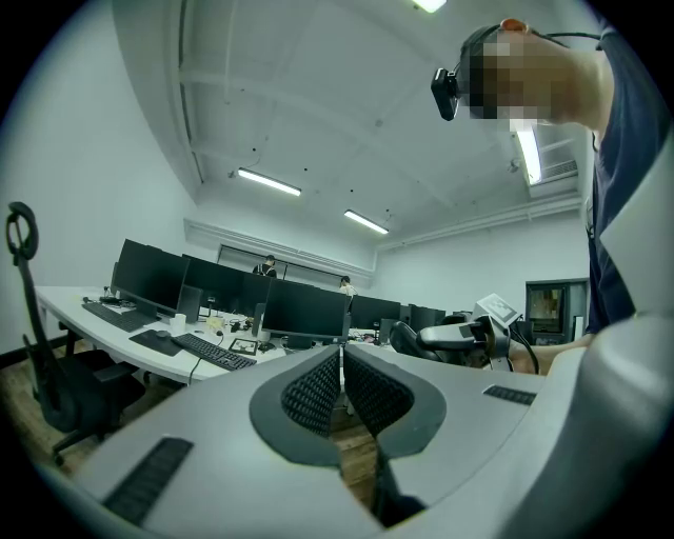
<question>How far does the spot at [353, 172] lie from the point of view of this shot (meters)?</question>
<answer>2.8</answer>
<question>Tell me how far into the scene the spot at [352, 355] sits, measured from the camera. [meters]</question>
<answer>0.1</answer>
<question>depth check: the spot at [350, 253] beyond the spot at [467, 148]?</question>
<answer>Yes</answer>
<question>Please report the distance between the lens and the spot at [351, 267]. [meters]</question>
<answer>4.5</answer>
